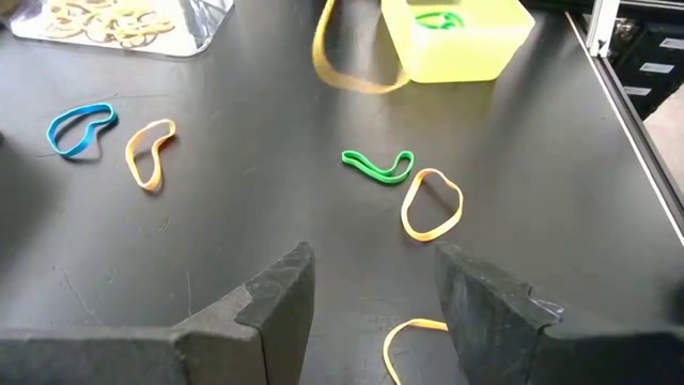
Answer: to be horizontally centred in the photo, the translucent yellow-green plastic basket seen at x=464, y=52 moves left.
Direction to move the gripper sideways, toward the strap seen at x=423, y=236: right.
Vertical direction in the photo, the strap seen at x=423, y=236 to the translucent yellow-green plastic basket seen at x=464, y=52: up.
